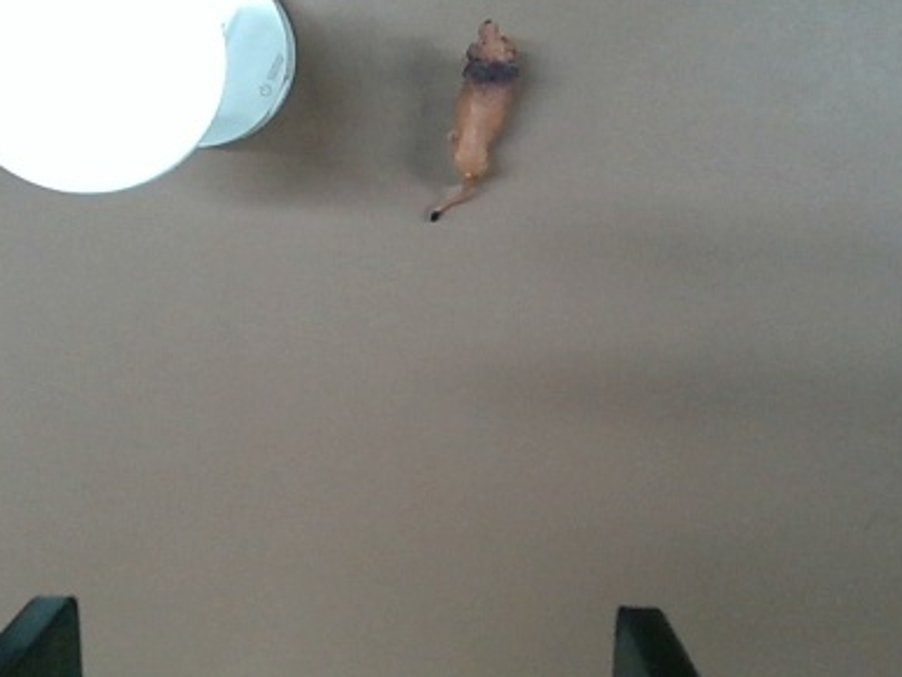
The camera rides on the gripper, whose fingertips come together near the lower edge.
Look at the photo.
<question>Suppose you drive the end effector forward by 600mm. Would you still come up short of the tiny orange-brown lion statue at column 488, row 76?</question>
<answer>Nope.</answer>
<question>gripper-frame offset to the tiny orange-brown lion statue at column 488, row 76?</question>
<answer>It's 5.8cm to the right, 16.9cm up and 38.7cm forward.</answer>
